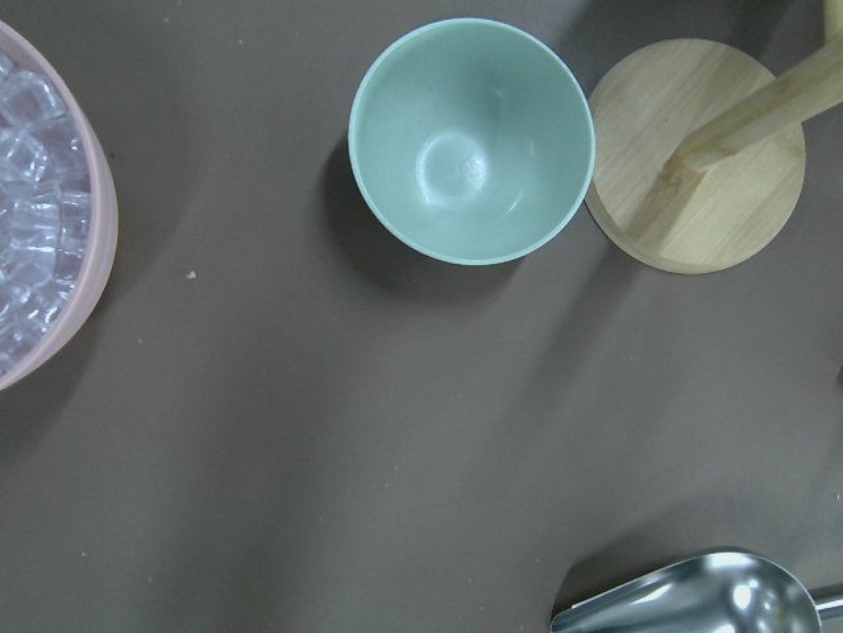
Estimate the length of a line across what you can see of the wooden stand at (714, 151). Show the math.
True size ≈ 14.6 cm
Edge pixels: (714, 42), (714, 269)
Size in the image = 269 - 42 = 227 px
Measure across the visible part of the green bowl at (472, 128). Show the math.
True size ≈ 13.2 cm
Edge pixels: (349, 141), (593, 141)
Size in the image = 593 - 349 = 244 px
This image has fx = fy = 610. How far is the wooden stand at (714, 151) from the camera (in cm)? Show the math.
Distance = focal length * true size / size in the image = 610 * 14.6 / 227 = 39.2 cm
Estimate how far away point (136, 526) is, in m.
0.358
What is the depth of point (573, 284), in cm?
38.6
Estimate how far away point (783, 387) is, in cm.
39.5
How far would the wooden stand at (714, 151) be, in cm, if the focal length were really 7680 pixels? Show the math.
Distance = focal length * true size / size in the image = 7680 * 14.6 / 227 = 494.0 cm
